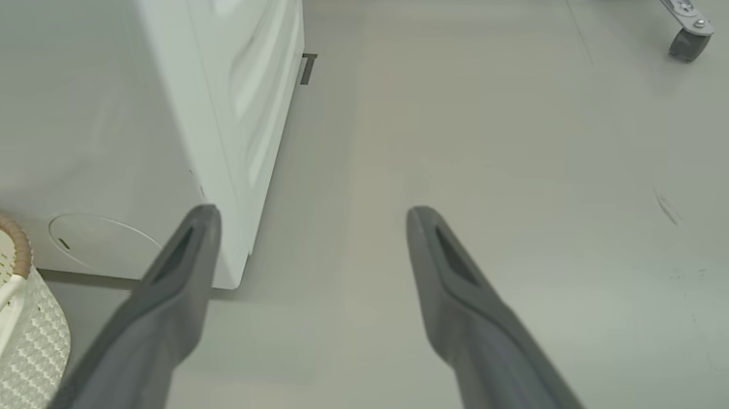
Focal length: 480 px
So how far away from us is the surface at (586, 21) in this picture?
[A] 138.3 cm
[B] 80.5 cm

[B] 80.5 cm

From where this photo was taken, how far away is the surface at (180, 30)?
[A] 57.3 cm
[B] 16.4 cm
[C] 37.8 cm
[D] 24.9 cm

[D] 24.9 cm

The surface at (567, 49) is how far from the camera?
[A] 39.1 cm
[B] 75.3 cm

[B] 75.3 cm

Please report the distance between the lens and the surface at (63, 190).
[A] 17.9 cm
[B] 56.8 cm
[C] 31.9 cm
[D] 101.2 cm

[C] 31.9 cm

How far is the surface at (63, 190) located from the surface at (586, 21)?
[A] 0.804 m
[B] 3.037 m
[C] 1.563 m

[A] 0.804 m

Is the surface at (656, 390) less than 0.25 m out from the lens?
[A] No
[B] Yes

[A] No

